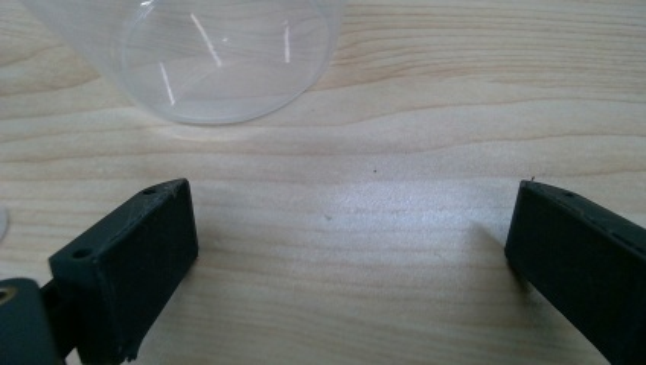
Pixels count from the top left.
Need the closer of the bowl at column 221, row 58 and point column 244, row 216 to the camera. point column 244, row 216
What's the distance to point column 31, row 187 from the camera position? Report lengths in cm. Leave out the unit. 10.6
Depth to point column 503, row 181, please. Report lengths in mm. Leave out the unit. 107
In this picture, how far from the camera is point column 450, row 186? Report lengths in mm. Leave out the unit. 106
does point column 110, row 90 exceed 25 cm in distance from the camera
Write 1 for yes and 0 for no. 0
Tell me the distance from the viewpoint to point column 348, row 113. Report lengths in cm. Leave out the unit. 11.8
